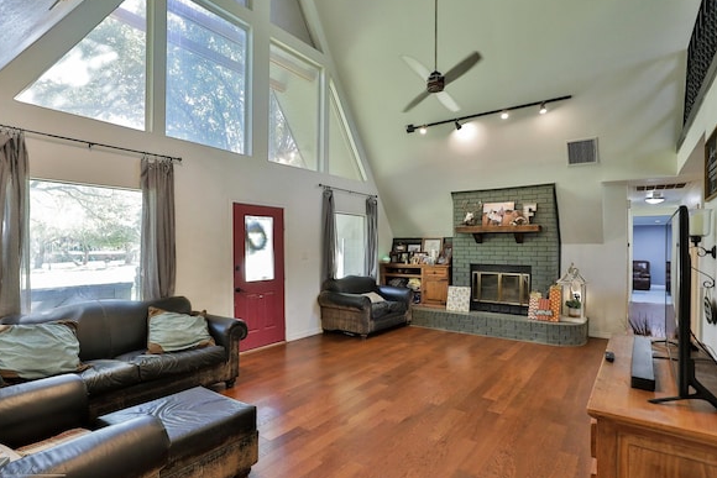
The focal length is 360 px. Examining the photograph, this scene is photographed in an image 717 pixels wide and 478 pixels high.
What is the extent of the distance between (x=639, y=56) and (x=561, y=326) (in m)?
3.51

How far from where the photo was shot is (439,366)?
4.24 m

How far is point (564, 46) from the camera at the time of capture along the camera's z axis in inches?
171

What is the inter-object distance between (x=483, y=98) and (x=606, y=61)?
145cm

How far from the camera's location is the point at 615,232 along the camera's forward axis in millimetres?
5557

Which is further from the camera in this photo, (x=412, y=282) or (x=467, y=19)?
(x=412, y=282)

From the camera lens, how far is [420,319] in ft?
21.2

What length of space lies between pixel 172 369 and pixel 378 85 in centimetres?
491

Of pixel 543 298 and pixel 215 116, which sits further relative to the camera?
pixel 543 298

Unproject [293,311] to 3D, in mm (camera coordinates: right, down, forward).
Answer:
(-981, 1106, 5450)

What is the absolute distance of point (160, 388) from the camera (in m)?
3.05

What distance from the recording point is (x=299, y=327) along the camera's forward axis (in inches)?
218

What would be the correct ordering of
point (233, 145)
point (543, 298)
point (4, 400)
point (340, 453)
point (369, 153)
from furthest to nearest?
1. point (369, 153)
2. point (543, 298)
3. point (233, 145)
4. point (340, 453)
5. point (4, 400)

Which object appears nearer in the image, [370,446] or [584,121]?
[370,446]

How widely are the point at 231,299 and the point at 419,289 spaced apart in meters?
3.81

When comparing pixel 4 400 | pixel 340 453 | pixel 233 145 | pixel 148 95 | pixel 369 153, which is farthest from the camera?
pixel 369 153

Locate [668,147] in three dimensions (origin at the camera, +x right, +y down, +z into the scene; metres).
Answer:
(4.03, -1.19, 4.73)

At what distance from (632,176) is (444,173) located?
2713mm

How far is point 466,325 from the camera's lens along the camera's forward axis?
601cm

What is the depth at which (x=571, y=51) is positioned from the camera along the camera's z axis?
171 inches

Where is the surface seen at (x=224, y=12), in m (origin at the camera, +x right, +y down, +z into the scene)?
(-1.71, -2.88, 4.67)

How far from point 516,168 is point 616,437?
501 cm

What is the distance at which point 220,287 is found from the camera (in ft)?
14.8
